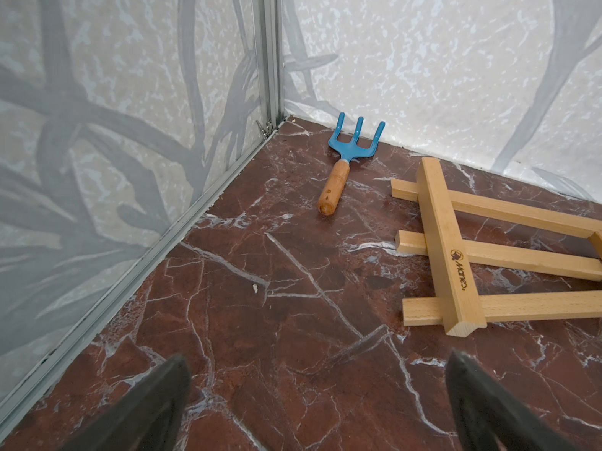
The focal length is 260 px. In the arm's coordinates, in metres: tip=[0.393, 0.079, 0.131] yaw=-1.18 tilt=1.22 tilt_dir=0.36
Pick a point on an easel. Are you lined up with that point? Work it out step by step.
Easel: at (456, 308)
Spot straight below the gripper: (304, 419)
Error right in the image ≈ 0.112 m
Error up in the image ≈ 0.059 m
Image right, in the arm's axes = (cos(yaw), sin(yaw)) = (cos(-1.18), sin(-1.18)) = (0.381, -0.925)
Image up, in the arm's axes = (-sin(yaw), cos(yaw)) = (0.925, 0.381)
Move = error right × image right + error up × image up = 0.112 × (0.381, -0.925) + 0.059 × (0.925, 0.381) = (0.097, -0.081) m
Target = tip + move = (0.393, 0.079) + (0.097, -0.081) = (0.490, -0.002) m
Distance to move = √(0.097² + (-0.081)²) = 0.126 m
Lined up (within 0.02 m)? 0.126 ≥ 0.02, so no
